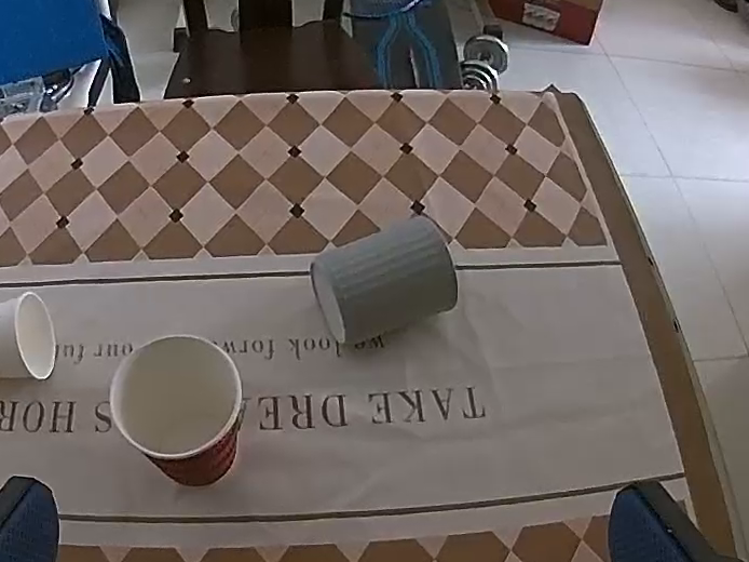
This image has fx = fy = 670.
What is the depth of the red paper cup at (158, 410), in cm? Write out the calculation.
Actual span ≈ 8.8 cm
Edge pixels: (111, 410), (241, 410)
Apparent span = 241 - 111 = 130 px
Distance = focal length * actual span / apparent span = 670 * 8.8 / 130 = 45.4 cm
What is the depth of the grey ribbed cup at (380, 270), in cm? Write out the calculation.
Actual span ≈ 7.7 cm
Edge pixels: (368, 238), (403, 327)
Apparent span = sqrt((403 - 368)^2 + (327 - 238)^2) = 96 px
Distance = focal length * actual span / apparent span = 670 * 7.7 / 96 = 53.7 cm
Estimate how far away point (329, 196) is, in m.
0.674
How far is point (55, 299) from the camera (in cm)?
59.5
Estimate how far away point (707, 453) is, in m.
0.522
